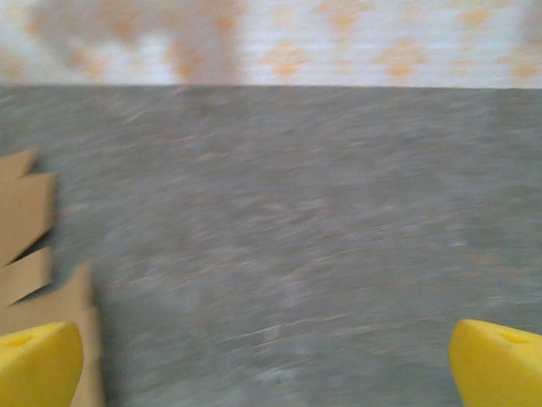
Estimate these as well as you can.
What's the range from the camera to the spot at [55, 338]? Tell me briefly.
Looks like 3.3 in.

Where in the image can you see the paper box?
[6, 231]

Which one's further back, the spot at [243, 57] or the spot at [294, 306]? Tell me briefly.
Probably the spot at [243, 57].

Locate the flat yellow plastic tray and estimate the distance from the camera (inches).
I don't see a flat yellow plastic tray.

